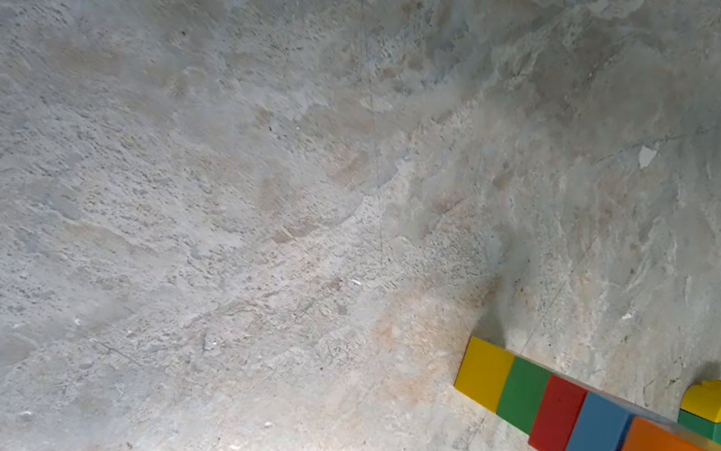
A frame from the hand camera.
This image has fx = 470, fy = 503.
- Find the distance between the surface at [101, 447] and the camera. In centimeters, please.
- around 20.1 centimeters
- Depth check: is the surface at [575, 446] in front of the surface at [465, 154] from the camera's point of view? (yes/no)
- yes
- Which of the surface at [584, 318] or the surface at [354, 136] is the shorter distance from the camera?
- the surface at [354, 136]
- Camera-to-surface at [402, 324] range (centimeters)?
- around 25.6 centimeters
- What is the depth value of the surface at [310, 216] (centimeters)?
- around 23.3 centimeters
